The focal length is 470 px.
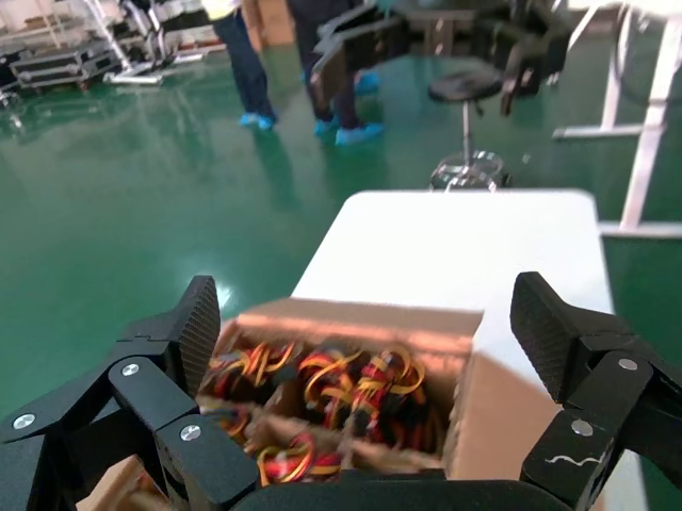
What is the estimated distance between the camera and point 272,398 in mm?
427

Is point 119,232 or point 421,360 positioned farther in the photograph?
point 119,232

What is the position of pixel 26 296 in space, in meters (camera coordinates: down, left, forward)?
(0.191, 1.465, 2.113)

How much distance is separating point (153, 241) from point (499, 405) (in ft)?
7.394

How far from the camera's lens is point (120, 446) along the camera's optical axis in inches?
4.07

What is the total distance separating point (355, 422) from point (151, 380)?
300mm

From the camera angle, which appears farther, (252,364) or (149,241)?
(149,241)

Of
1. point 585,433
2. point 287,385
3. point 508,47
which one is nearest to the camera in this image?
point 585,433

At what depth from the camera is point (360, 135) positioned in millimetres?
2957

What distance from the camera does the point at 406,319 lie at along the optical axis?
466 mm

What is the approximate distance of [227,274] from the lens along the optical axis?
6.786ft

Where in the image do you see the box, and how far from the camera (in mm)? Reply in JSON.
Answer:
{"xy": [498, 414], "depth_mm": 377}

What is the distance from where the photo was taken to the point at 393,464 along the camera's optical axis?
363 millimetres

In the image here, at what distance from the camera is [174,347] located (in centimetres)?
11.8

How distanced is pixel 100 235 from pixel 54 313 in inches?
22.24

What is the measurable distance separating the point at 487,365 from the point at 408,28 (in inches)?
11.05

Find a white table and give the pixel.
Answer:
(457, 244)

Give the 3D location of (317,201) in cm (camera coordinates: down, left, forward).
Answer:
(-28.3, 12.8, 244.8)

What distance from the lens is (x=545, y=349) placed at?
0.133 metres
